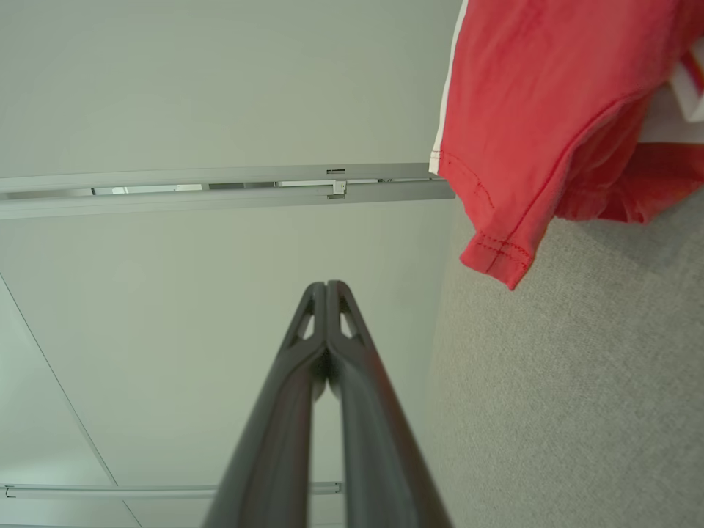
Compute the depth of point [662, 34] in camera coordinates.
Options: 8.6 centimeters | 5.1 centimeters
8.6 centimeters
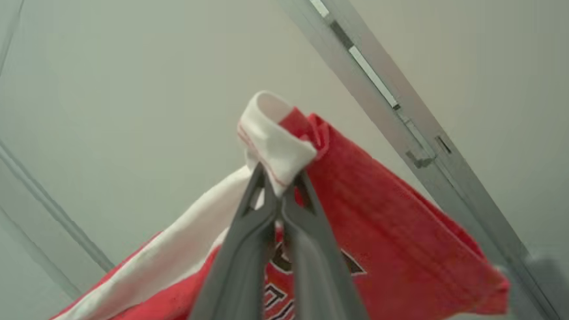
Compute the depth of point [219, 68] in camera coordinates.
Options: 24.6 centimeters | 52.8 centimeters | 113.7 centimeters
52.8 centimeters
